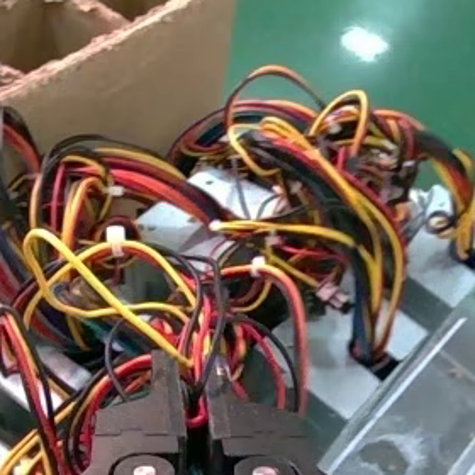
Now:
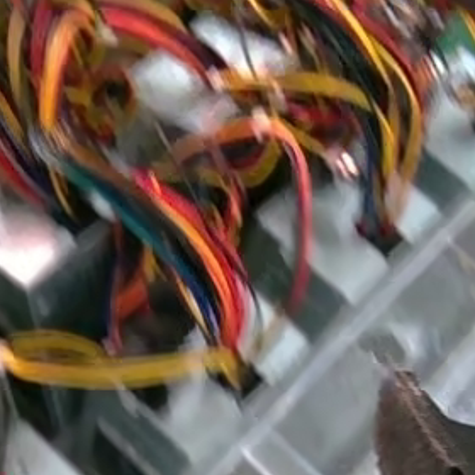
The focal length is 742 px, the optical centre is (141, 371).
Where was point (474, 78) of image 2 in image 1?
[448, 214]
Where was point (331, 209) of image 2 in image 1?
[325, 336]
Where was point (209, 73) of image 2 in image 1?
[209, 219]
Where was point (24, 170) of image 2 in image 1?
[44, 315]
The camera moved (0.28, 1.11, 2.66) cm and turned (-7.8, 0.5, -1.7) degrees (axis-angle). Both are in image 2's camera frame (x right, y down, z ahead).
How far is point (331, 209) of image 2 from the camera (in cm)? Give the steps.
Match in image 1: (325, 336)
Lens distortion: small
Corrected for the turn = (325, 336) rotated by (7.8, -0.5, 1.7) degrees = (323, 239)
Parallax in y = 239 − 209 = 30 px
Pixels from centre = 239 − 371 = -132 px
Depth = (focal length × move down − pixels from centre × move ahead) / parallax = (742 × 1.11 − (-132) × 2.66) / 30 = (823.62 − (-351.12)) / 30 = 1174.74 / 30 = 39.2 cm
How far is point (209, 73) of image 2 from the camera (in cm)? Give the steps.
Match in image 1: (209, 219)
Lens distortion: small
Corrected for the turn = (209, 219) rotated by (7.8, -0.5, 1.7) degrees = (211, 112)
Parallax in y = 112 − 73 = 39 px
Pixels from centre = 112 − 371 = -259 px
Depth = (focal length × move down − pixels from centre × move ahead) / parallax = (742 × 1.11 − (-259) × 2.66) / 39 = (823.62 − (-688.94)) / 39 = 1512.56 / 39 = 38.8 cm
